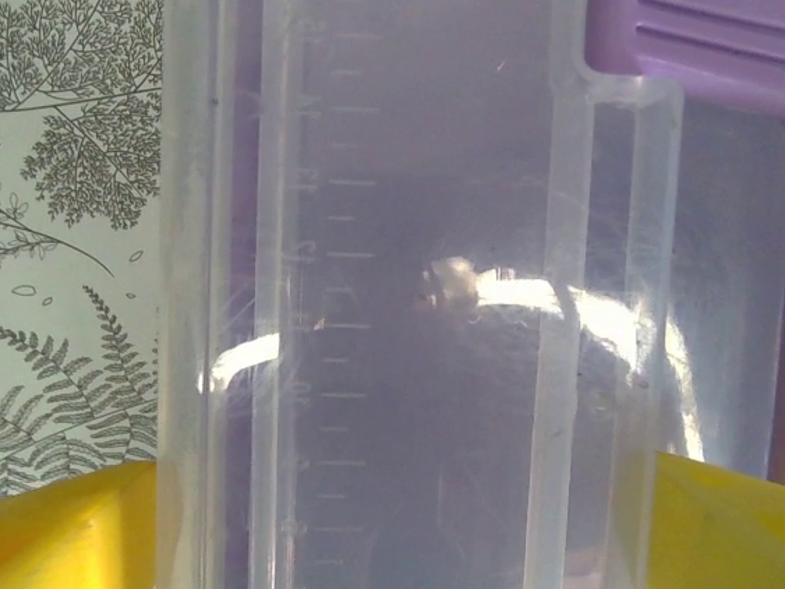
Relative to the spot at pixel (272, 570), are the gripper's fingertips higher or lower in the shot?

higher

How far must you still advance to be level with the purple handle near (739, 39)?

138 mm

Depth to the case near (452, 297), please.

179 mm

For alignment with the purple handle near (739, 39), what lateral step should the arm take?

right 122 mm

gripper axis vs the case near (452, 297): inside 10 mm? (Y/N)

N

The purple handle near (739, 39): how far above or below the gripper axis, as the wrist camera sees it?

up 67 mm

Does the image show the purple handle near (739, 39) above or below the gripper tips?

above

